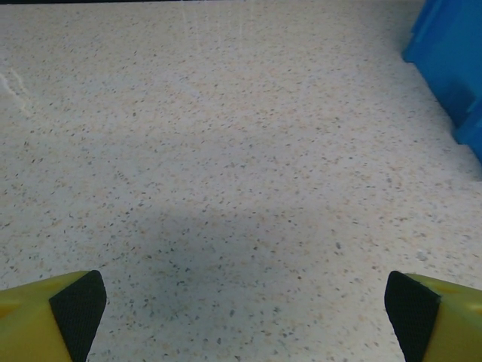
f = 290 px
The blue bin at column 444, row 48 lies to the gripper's right.
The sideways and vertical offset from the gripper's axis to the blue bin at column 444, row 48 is 21 centimetres right and 6 centimetres up.
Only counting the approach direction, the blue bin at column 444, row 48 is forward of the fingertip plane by 28 centimetres.
